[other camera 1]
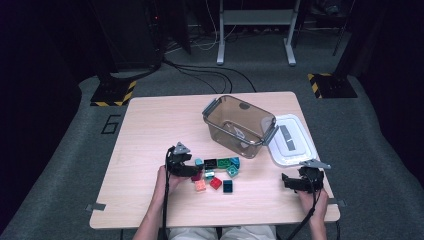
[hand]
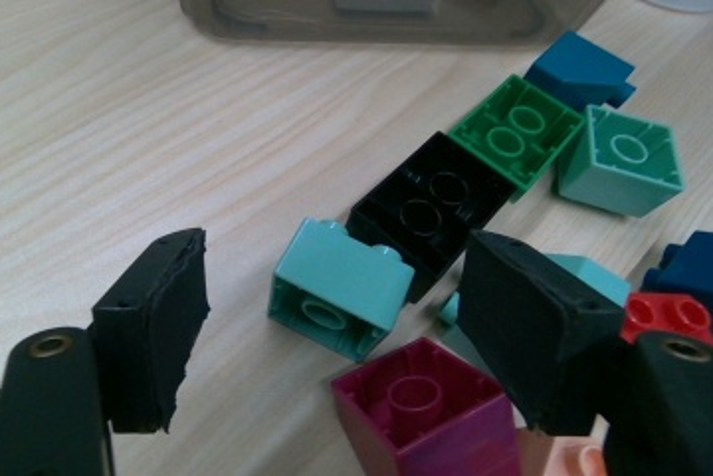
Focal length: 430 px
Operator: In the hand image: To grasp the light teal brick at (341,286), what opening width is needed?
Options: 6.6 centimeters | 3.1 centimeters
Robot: 3.1 centimeters
